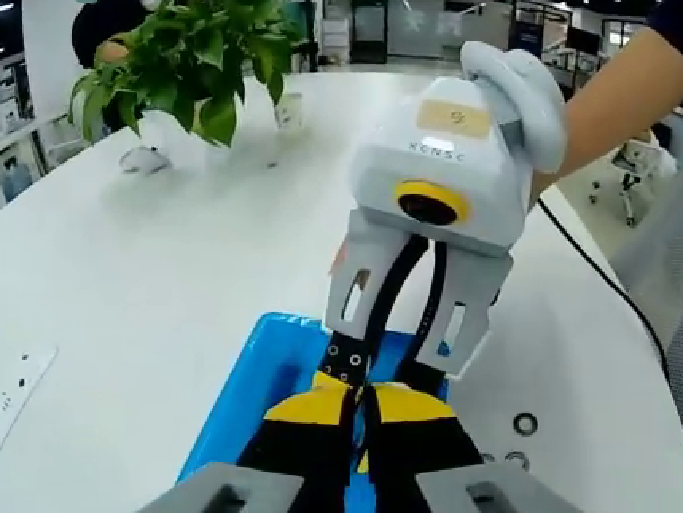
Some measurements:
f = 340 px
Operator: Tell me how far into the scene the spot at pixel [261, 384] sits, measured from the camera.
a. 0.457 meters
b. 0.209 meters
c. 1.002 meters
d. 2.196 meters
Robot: b
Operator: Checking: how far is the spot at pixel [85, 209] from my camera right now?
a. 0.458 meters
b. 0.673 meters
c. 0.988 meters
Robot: a
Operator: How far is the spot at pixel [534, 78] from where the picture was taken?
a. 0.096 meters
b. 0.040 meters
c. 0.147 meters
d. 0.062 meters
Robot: a
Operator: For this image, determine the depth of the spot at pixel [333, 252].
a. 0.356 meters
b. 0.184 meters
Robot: a
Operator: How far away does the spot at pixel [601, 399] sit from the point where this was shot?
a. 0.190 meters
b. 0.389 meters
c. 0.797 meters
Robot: a
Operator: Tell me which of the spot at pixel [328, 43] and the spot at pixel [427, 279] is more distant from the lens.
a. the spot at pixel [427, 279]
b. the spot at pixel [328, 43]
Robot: b
